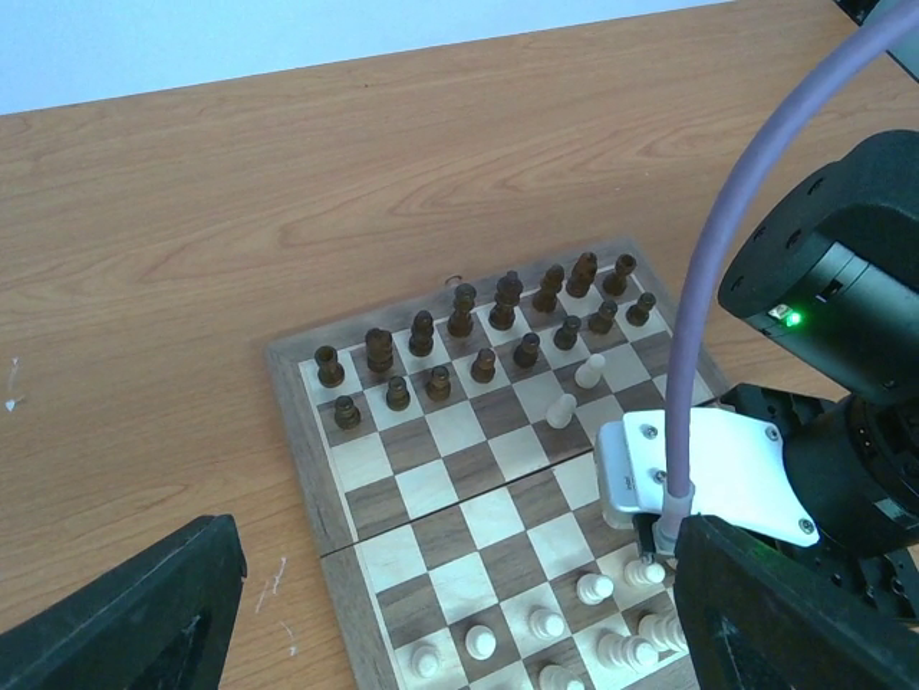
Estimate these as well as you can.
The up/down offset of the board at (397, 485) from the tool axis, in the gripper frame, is 14.3 cm down.
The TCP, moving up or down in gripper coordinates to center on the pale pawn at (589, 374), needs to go 9.5 cm down.
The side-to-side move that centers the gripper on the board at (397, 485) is 3.6 cm to the left.
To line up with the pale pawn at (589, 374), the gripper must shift right.
